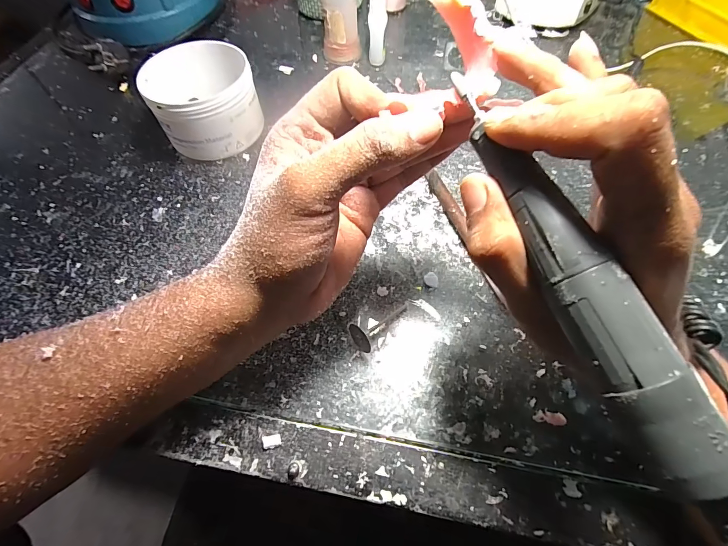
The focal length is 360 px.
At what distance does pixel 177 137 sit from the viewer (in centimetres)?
31.6

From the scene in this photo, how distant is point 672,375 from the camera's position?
0.360 feet

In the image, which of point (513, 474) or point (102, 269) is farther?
point (102, 269)

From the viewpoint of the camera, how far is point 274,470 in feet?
0.684

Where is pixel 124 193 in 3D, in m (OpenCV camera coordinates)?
(-0.212, -0.070, 0.318)

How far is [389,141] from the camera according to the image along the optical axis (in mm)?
150

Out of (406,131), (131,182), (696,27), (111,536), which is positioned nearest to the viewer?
(406,131)

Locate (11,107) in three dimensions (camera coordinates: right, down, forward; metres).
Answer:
(-0.376, -0.177, 0.385)

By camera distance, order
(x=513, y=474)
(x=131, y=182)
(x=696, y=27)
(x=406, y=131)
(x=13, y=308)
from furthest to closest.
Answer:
(x=696, y=27) → (x=131, y=182) → (x=13, y=308) → (x=513, y=474) → (x=406, y=131)

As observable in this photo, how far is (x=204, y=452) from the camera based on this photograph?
0.215 m

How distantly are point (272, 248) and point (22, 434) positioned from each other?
0.142m

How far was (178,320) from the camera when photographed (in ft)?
0.554

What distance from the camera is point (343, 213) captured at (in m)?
0.203

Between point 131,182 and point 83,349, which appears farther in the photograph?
point 131,182

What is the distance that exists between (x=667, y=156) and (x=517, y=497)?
0.184 metres

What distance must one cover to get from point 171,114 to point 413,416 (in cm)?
29.4

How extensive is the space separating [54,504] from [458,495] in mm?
1019

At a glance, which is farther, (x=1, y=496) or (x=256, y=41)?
(x=256, y=41)

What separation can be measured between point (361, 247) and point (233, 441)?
13.9 cm

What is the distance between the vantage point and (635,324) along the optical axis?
115 mm

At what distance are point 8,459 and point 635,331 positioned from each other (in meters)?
0.259

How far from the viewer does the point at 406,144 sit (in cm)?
15.4

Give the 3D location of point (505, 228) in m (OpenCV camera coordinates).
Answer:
(0.054, -0.017, 0.137)
